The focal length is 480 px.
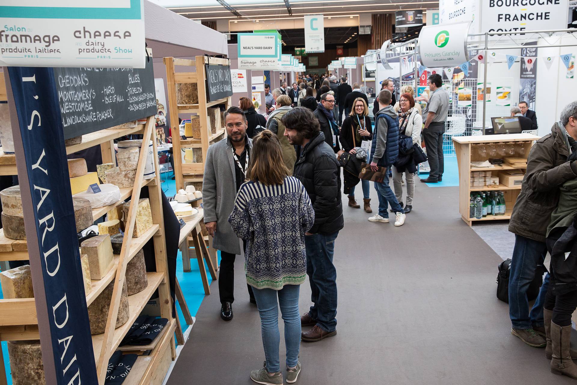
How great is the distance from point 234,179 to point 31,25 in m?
2.32

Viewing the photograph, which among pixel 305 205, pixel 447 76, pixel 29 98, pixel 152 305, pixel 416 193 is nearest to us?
pixel 29 98

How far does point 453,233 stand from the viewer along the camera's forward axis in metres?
5.82

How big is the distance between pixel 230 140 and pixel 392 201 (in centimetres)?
295

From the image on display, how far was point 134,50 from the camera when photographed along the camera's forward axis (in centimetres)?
159

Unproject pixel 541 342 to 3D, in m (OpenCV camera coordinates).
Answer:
(1.78, 1.05, 3.36)

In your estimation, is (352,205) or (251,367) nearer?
(251,367)

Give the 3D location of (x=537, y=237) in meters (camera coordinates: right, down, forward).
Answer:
(1.65, 0.30, 3.18)

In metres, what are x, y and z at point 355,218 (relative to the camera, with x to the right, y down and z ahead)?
(0.93, 0.36, 6.59)

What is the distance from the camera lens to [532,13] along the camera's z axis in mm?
7715

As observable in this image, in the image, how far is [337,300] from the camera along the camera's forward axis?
12.4 feet

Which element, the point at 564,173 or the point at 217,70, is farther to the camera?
the point at 217,70

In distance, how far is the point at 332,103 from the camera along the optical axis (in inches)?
259

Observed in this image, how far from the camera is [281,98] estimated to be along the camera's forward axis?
6.56 meters

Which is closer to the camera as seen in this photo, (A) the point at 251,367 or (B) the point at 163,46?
(A) the point at 251,367

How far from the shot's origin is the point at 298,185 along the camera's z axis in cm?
281

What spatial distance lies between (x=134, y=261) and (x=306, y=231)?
1.09 metres

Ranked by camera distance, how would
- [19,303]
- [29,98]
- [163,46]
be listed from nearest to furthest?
1. [29,98]
2. [19,303]
3. [163,46]

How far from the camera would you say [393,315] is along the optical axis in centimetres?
390

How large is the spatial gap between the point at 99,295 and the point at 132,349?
1.95 feet

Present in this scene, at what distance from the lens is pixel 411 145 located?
6.26 metres

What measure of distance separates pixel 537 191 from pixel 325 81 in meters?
11.4

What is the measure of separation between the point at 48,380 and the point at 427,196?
21.5ft
